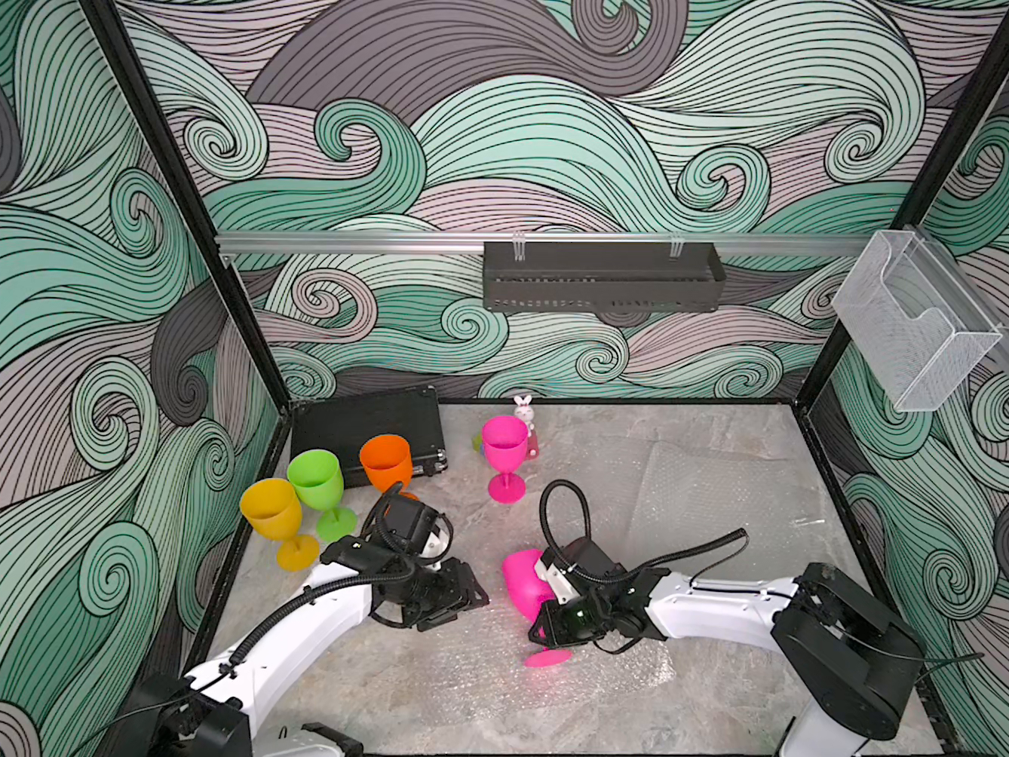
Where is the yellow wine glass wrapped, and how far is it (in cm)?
(271, 506), 86.1 cm
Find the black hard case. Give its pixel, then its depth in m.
(331, 424), 1.262 m
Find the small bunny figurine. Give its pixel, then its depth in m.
(522, 409), 1.120 m
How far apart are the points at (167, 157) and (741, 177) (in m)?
0.911
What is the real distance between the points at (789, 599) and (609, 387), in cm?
79.6
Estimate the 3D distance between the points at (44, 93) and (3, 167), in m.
0.127
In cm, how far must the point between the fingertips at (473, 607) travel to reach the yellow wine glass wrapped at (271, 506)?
35.5
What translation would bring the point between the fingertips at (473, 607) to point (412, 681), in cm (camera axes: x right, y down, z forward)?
-9.7, 12.2, 2.6
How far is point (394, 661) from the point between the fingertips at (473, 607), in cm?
17.0
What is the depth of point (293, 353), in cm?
119.0
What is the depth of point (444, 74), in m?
0.793
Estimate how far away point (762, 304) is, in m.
1.088
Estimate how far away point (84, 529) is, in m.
0.713
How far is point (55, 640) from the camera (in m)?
0.668
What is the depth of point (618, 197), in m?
0.930
